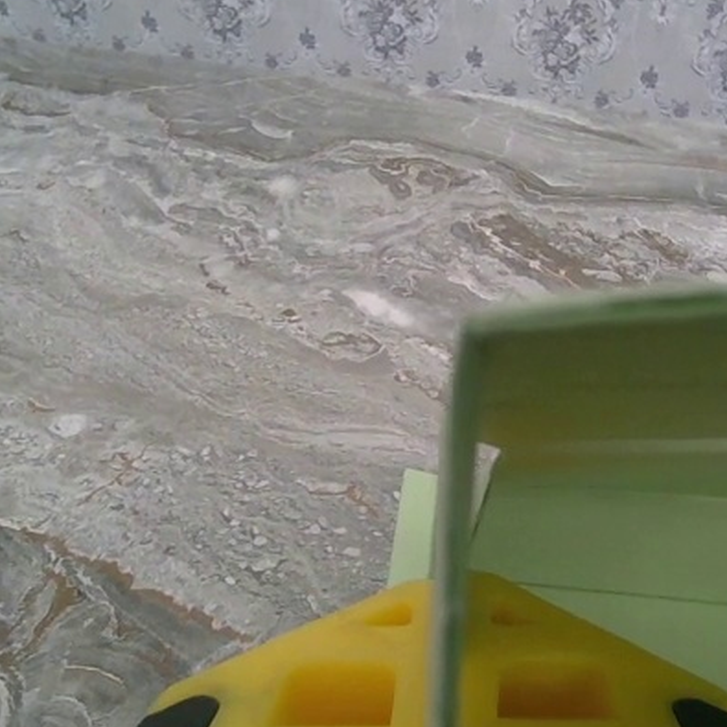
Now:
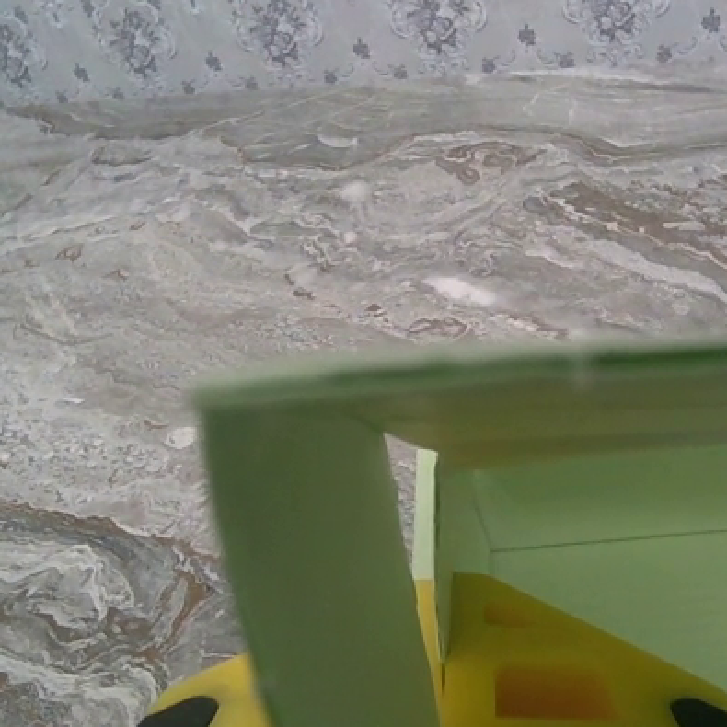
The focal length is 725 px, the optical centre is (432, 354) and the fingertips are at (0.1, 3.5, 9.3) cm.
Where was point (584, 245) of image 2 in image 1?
[505, 279]
